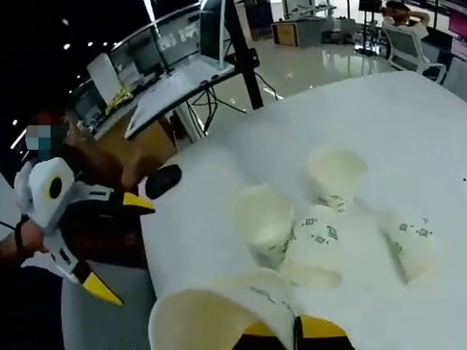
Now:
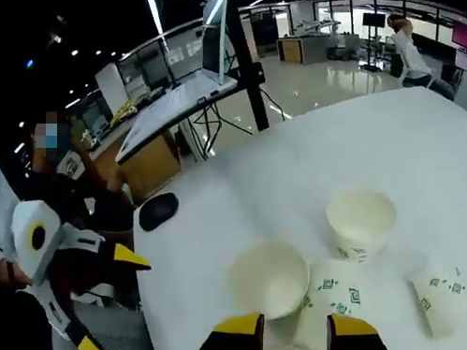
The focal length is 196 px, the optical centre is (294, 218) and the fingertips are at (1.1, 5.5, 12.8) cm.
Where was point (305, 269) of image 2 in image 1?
[289, 209]
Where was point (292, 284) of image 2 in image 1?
[279, 221]
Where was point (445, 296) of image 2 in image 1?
[413, 239]
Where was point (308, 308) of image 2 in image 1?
[293, 240]
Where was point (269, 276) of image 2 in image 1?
[260, 215]
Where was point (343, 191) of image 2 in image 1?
[324, 150]
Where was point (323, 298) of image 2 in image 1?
[305, 232]
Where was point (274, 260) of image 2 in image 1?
[265, 203]
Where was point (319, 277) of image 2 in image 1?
[302, 217]
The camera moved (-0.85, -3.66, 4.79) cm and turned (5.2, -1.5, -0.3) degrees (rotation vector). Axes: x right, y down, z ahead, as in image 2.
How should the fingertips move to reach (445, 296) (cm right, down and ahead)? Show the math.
Match in image 1: (413, 239)
Lens distortion: too large to triangulate
Depth by eye ≈ 14.7 cm
Right of the camera ≈ 15.6 cm
Down from the camera ≈ 8.1 cm
From the fingertips = (right, down, depth) - fingertips = (15.6, 8.1, 14.7) - (1.1, 5.5, 12.8) = (14.5, 2.6, 1.9) cm
Would the fingertips close on that exact spot? no
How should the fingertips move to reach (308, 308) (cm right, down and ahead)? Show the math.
Match in image 1: (293, 240)
Lens distortion: too large to triangulate
Depth by eye ≈ 16.2 cm
Right of the camera ≈ 1.2 cm
Down from the camera ≈ 8.0 cm
From the fingertips = (right, down, depth) - fingertips = (1.2, 8.0, 16.2) - (1.1, 5.5, 12.8) = (0.1, 2.5, 3.4) cm
Would the fingertips close on that exact spot? no
